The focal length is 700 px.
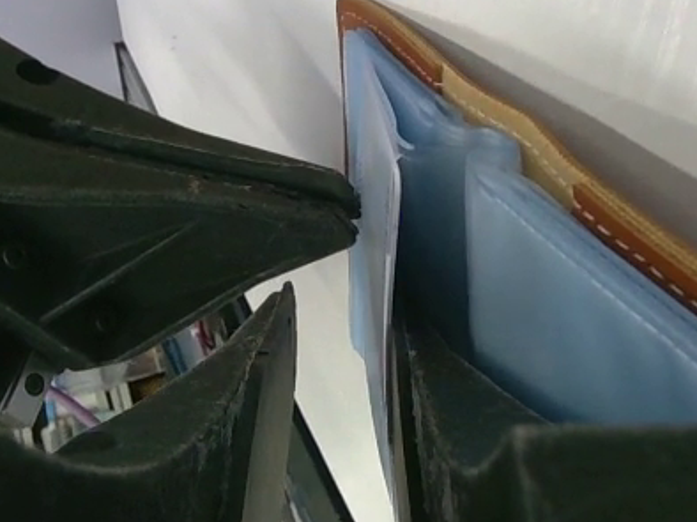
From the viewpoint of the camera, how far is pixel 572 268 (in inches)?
3.74

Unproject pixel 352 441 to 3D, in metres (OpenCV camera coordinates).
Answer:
(0.002, 0.067, 0.265)

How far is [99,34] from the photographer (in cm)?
67.1

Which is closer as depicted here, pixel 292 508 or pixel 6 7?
pixel 292 508

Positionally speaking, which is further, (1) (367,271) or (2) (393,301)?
(1) (367,271)

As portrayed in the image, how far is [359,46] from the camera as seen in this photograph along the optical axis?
0.481ft

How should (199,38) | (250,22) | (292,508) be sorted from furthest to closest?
(292,508) → (199,38) → (250,22)

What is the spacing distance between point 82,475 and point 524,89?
9.1cm

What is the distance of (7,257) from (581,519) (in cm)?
15.9

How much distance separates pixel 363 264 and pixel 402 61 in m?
0.047

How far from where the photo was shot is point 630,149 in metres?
0.093

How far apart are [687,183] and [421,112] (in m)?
0.052

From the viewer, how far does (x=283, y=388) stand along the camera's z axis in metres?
0.129

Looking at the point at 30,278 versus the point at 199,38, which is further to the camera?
the point at 199,38

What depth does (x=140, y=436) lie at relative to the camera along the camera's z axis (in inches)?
3.05

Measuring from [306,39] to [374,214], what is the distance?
3.05 inches

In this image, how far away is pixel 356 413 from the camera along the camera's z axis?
0.826 feet

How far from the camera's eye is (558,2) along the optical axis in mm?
98

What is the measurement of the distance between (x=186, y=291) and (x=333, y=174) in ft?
0.162

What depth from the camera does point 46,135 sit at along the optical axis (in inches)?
6.12

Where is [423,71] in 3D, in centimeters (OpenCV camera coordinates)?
(1.4, -3.7, 13.1)

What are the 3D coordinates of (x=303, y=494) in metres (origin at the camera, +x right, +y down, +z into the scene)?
(-0.024, 0.126, 0.387)

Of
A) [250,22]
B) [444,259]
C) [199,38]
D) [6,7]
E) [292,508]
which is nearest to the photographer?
[444,259]
